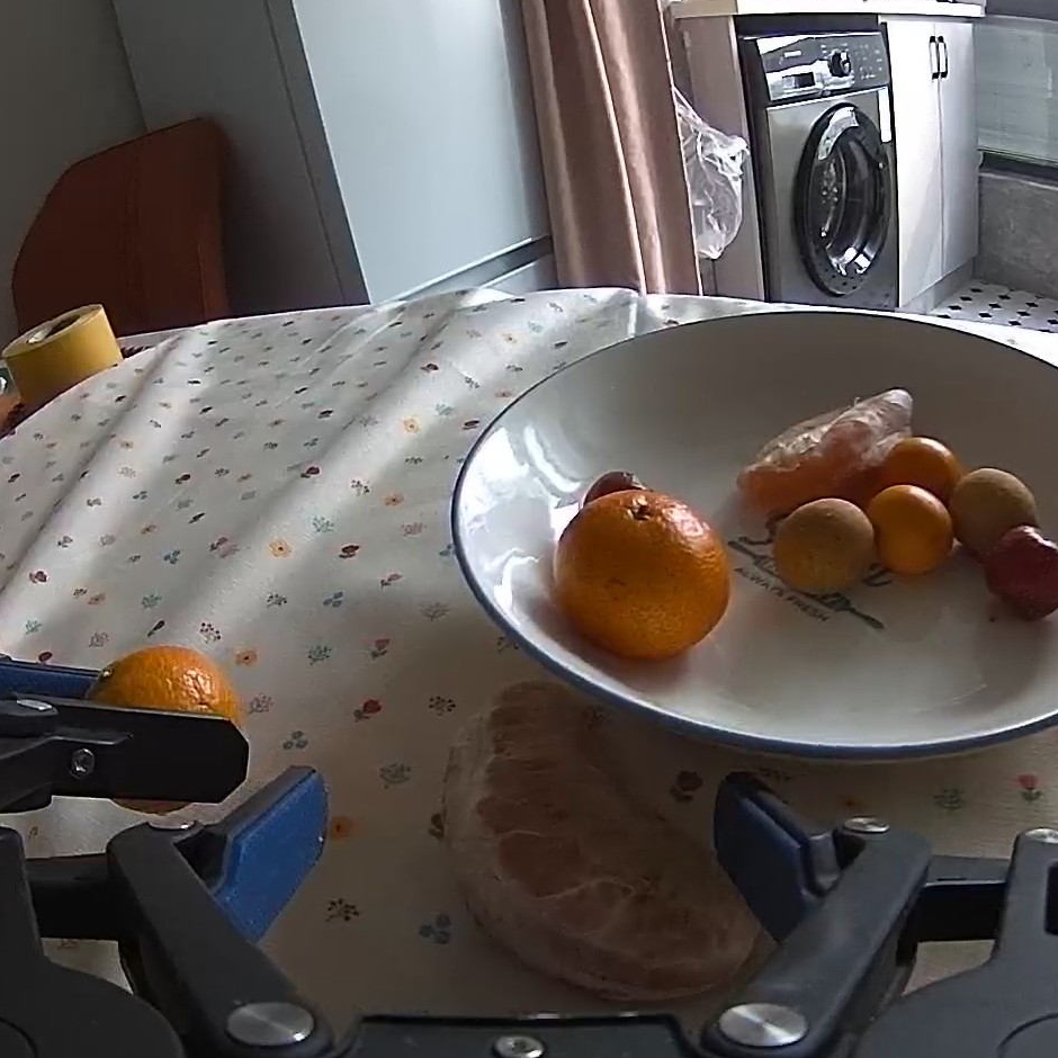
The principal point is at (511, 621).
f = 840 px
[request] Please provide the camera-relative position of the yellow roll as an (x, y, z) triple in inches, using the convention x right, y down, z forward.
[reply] [-11.8, -5.8, 18.7]
